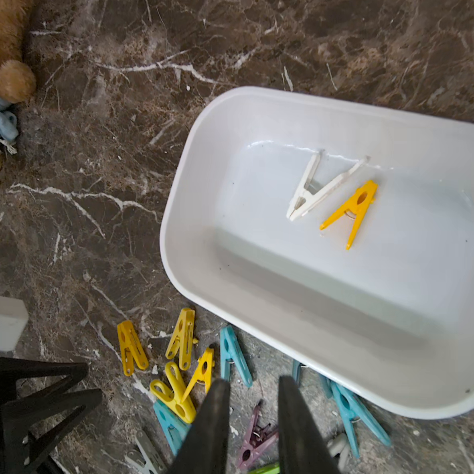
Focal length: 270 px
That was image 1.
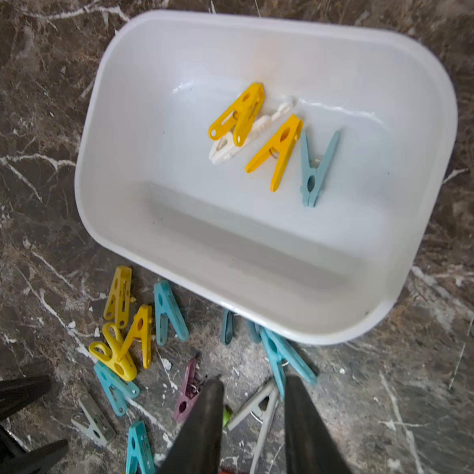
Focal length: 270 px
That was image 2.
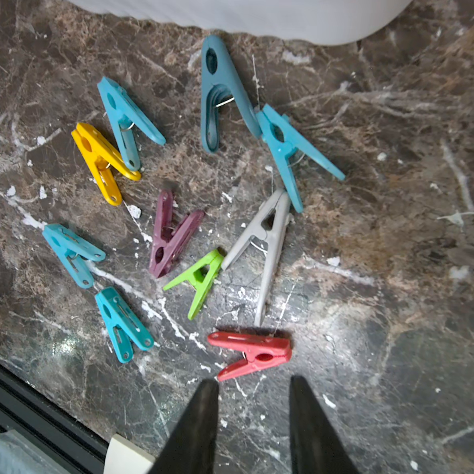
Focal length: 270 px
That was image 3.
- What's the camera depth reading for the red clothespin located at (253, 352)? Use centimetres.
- 17 cm
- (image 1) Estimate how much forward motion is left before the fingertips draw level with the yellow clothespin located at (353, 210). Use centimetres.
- 15 cm
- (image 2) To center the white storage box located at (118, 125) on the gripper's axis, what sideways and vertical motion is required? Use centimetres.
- left 12 cm, up 7 cm
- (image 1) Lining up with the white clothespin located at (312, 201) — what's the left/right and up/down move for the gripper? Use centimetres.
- right 5 cm, up 1 cm
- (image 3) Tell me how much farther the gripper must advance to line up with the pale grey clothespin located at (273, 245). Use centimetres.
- 7 cm
